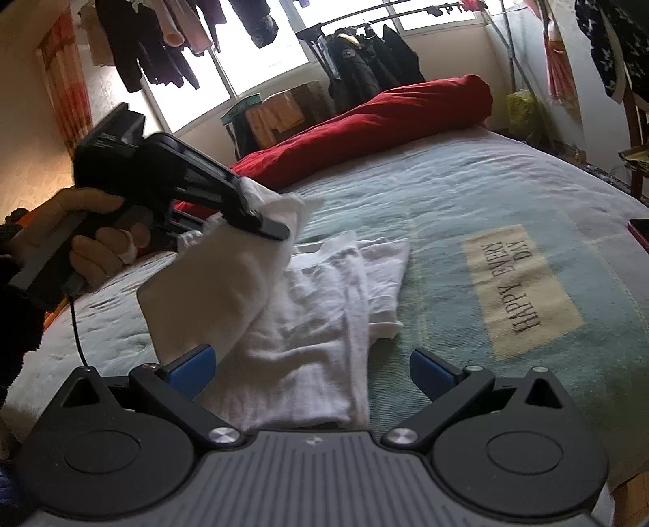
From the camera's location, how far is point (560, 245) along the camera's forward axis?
22.3 centimetres

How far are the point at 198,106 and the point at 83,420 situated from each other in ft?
9.985

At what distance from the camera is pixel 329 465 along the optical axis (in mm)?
48

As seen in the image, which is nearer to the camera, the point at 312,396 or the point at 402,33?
the point at 312,396

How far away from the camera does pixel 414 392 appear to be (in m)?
0.192

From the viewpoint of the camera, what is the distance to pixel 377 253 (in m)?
0.327

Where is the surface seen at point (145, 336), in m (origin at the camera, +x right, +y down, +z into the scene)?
(-0.267, 0.094, 0.417)

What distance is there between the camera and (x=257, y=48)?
203.7 centimetres

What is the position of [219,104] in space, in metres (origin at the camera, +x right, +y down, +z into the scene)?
(-0.864, -1.583, 2.337)

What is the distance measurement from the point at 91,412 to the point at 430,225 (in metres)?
0.374

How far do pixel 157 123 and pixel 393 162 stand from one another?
284.7 cm

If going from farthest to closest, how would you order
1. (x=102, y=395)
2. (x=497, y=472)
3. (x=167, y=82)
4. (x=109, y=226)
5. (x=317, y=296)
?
(x=167, y=82) > (x=317, y=296) > (x=109, y=226) > (x=102, y=395) > (x=497, y=472)

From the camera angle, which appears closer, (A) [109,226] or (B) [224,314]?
(A) [109,226]

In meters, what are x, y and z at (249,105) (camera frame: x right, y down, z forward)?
(-0.436, -1.155, 1.761)

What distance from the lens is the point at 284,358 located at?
25.0 cm

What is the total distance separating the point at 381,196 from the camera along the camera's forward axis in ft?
1.614

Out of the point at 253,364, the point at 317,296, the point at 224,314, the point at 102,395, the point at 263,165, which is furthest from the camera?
the point at 263,165

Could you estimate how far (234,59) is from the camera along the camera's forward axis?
2101 millimetres

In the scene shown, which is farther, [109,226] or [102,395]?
[109,226]

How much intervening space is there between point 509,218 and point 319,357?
268 millimetres

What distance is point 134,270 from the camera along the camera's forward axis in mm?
875

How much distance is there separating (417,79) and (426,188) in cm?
180.3

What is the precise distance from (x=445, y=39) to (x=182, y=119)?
8.245 feet
